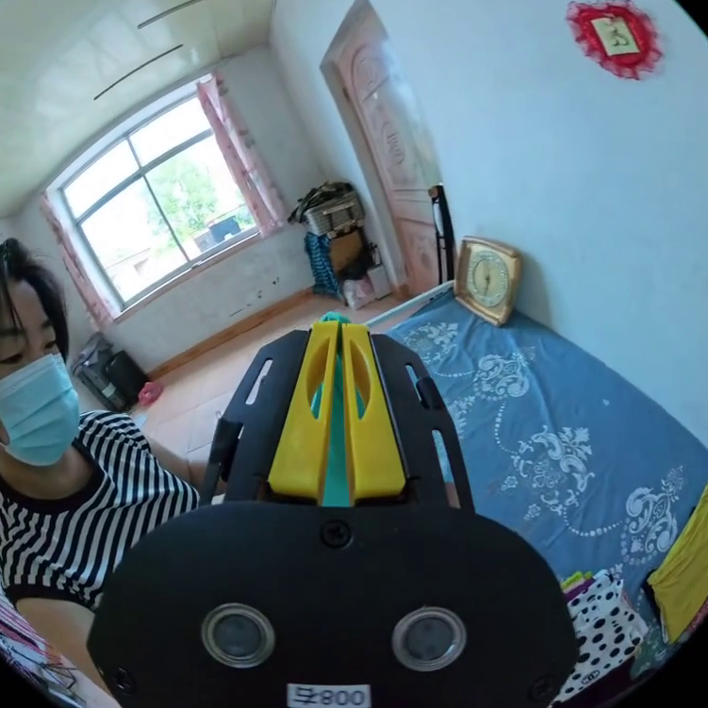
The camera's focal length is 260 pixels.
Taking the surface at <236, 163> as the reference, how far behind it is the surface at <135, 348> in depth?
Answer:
It's 0.67 m farther away.
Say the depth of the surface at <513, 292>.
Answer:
Estimated at 1.09 m.
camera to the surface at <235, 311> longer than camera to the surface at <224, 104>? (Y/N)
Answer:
Y
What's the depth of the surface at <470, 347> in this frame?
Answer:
Maybe 1.15 m.
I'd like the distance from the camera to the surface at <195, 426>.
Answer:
2.21 m or so.
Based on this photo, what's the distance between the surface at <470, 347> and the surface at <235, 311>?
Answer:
The distance is about 3.14 m.
